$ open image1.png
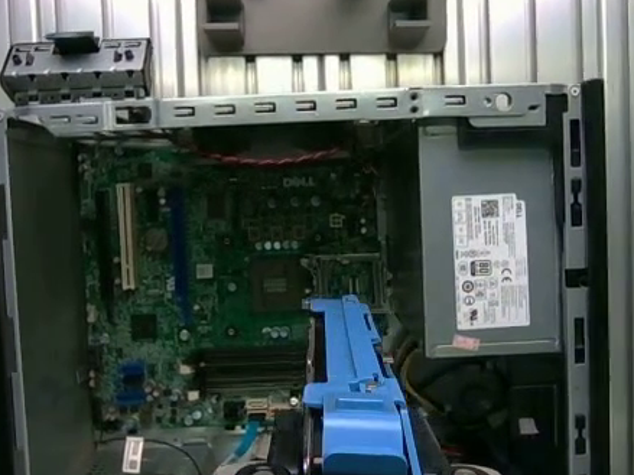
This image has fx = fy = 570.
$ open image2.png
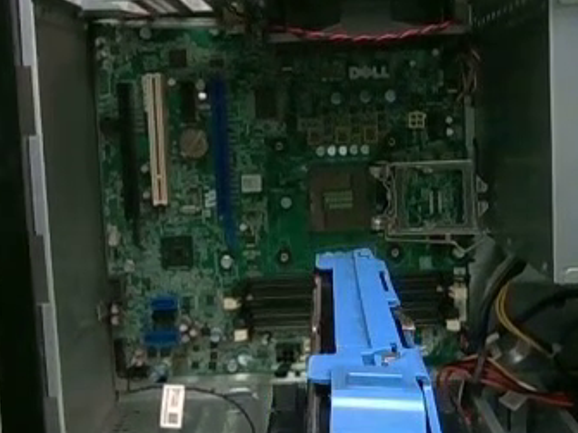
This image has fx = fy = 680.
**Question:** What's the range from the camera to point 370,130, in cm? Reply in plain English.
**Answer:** Roughly 44.2 cm from the viewpoint.

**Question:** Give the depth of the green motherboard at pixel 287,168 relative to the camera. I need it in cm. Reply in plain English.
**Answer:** Approximately 45.3 cm.

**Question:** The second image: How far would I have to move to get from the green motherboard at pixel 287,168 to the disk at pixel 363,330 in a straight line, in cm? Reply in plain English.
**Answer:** Looks like 28.2 cm.

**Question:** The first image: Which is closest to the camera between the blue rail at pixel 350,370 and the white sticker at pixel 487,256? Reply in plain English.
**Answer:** The blue rail, it seems.

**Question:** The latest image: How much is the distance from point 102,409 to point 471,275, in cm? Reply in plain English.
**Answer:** Around 25.9 cm.

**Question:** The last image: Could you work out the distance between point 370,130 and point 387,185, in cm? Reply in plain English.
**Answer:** ~3.8 cm

